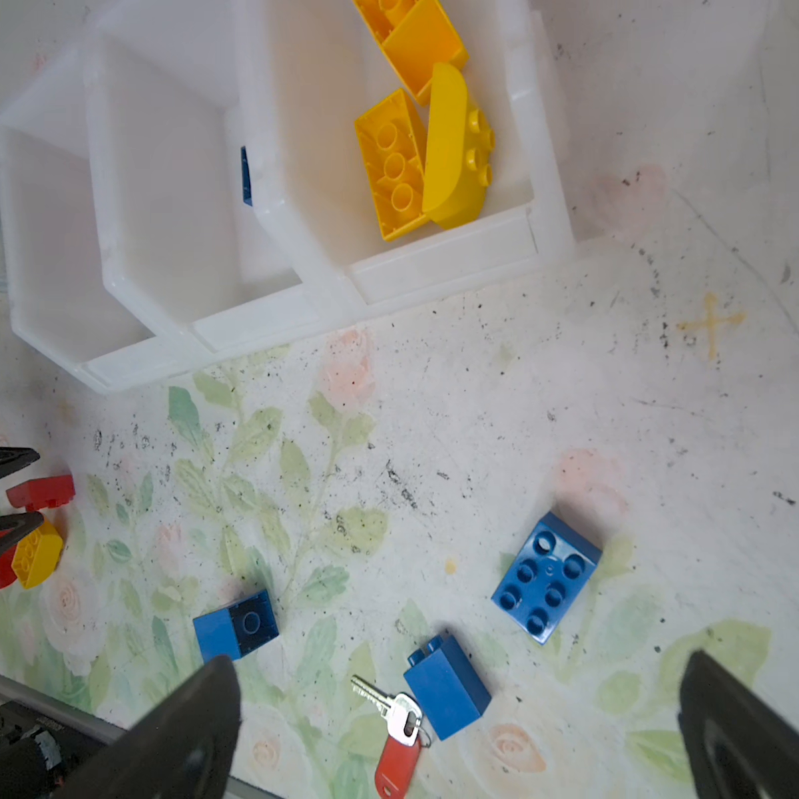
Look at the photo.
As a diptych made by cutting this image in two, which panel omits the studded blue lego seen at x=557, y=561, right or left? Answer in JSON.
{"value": "left"}
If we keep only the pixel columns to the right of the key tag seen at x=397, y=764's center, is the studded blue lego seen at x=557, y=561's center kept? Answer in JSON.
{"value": "yes"}
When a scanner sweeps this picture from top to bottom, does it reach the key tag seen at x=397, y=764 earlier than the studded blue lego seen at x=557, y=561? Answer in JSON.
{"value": "no"}
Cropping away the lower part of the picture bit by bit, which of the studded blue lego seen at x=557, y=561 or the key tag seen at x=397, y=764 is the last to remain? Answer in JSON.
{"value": "the studded blue lego"}
